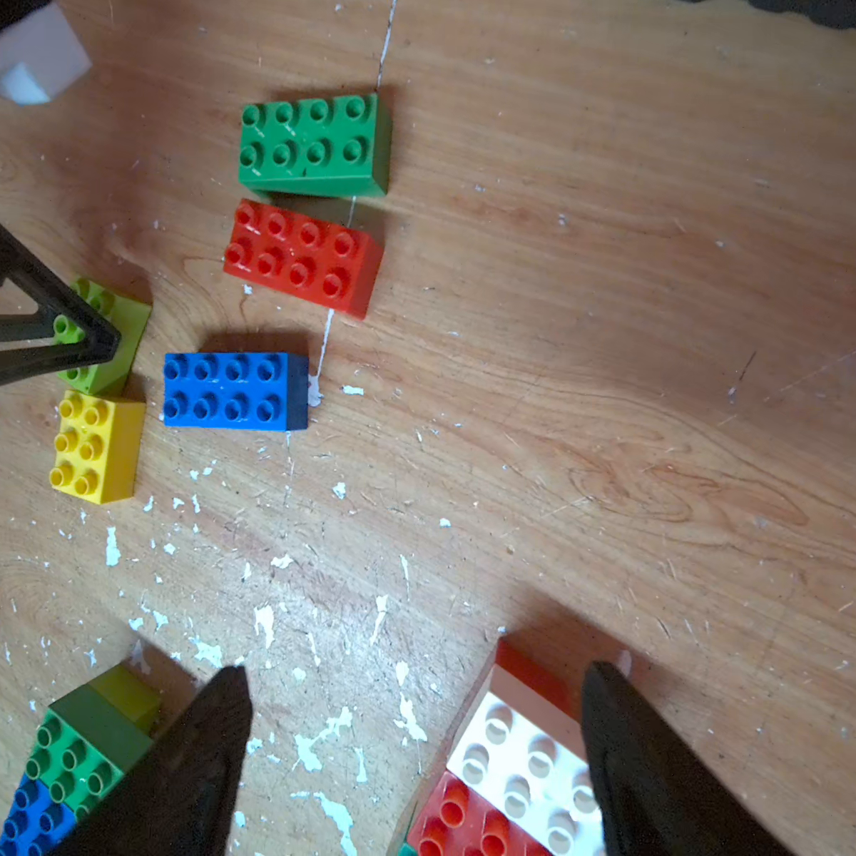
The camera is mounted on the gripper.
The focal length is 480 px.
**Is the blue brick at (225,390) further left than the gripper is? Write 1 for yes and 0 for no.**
1

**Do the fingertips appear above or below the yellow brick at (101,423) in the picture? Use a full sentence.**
The fingertips appear below the yellow brick at (101,423) in the picture.

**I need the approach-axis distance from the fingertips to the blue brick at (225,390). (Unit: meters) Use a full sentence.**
The along-axis distance from the fingertips to the blue brick at (225,390) works out to 0.137 m.

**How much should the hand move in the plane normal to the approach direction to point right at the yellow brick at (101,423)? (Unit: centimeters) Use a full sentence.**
The alignment correction needed for the yellow brick at (101,423) in gripper coordinates is 16.0 cm left and 2.1 cm down.

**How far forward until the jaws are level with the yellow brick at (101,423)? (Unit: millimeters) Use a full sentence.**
Depth-wise, along the approach, the yellow brick at (101,423) lies in front of the fingers by 150 mm.

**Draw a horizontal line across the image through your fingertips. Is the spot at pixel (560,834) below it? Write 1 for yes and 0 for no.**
1.

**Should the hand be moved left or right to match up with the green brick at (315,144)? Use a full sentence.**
To line up with the green brick at (315,144), the gripper must shift left.

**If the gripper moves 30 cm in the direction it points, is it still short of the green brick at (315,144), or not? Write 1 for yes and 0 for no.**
0

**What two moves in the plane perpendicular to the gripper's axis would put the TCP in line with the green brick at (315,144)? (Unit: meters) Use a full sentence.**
The alignment correction needed for the green brick at (315,144) in the end effector's frame is 0.045 m left and 0.094 m up.

